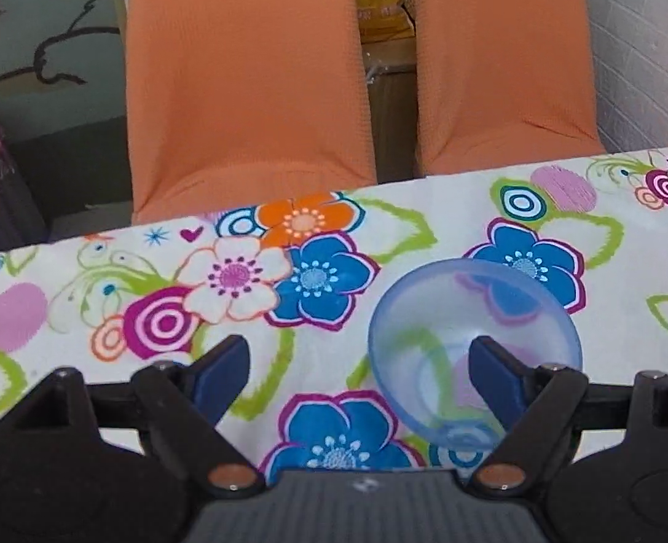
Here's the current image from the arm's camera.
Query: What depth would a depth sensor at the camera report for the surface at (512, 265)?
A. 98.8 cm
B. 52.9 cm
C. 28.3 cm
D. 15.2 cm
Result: C. 28.3 cm
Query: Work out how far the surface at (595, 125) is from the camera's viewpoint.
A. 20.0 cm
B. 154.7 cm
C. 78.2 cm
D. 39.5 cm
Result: C. 78.2 cm
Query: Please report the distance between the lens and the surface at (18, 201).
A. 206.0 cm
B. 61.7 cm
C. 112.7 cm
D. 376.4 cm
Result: C. 112.7 cm
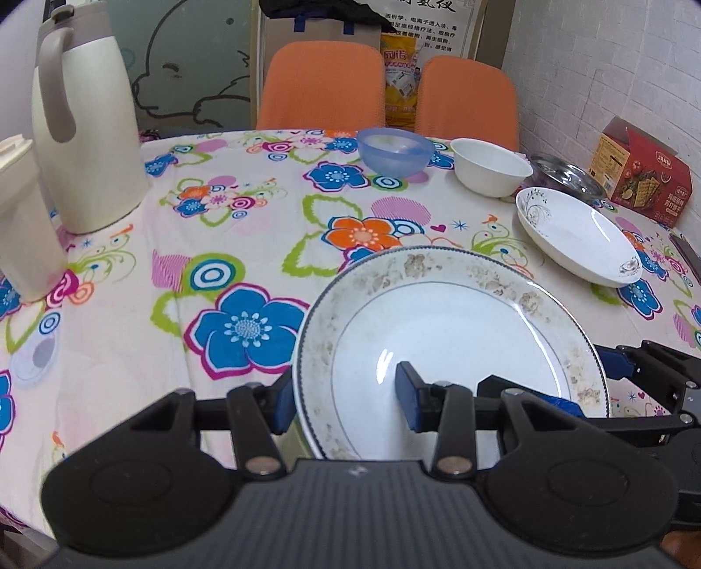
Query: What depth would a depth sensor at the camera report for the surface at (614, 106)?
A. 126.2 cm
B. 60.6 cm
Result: B. 60.6 cm
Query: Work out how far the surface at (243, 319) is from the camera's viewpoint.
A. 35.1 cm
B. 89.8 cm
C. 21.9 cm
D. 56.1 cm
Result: C. 21.9 cm
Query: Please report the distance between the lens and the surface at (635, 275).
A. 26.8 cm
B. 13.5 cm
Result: A. 26.8 cm
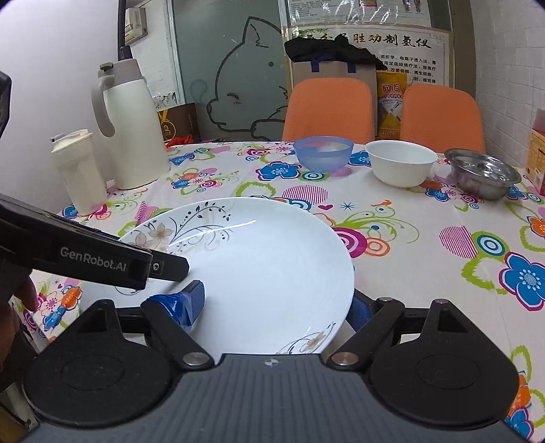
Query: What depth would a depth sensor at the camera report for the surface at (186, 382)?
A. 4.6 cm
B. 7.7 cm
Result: A. 4.6 cm
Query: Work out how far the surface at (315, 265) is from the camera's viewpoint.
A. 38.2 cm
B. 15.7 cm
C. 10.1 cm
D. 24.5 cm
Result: B. 15.7 cm
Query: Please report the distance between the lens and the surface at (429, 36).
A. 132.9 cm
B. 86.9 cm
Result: B. 86.9 cm
